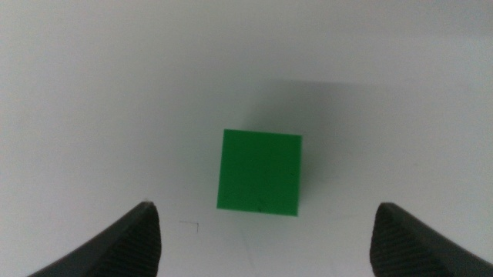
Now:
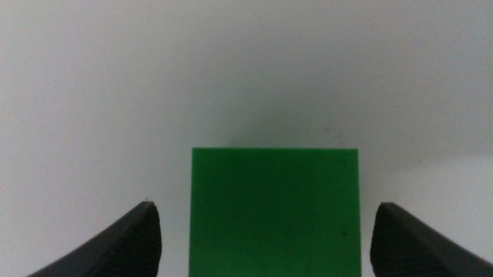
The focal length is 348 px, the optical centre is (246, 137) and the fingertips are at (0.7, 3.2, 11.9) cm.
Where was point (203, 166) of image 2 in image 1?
[229, 141]
